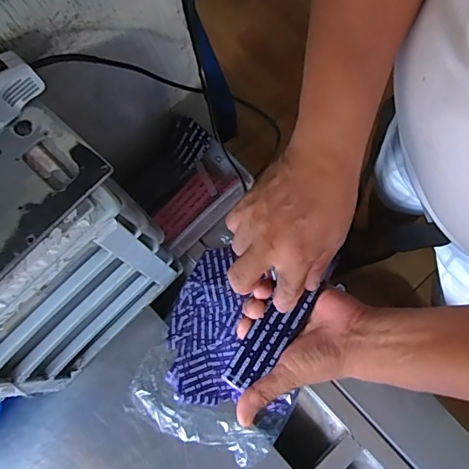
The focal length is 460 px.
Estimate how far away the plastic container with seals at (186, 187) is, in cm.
60.7
